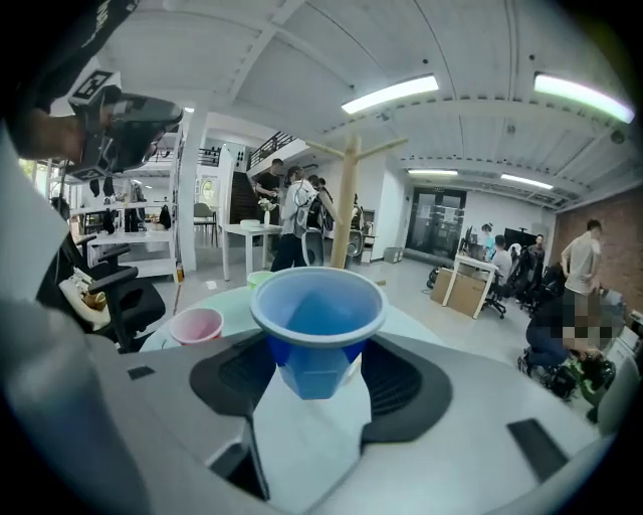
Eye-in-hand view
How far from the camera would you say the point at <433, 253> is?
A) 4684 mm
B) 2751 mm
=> A
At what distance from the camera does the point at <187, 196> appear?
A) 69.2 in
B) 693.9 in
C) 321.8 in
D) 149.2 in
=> A
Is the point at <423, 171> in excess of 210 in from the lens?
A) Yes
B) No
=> B
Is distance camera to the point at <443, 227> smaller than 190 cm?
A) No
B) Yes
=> A
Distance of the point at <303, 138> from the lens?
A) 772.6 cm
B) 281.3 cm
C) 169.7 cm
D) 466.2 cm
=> B
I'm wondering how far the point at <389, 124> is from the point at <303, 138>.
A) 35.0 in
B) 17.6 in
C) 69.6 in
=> C
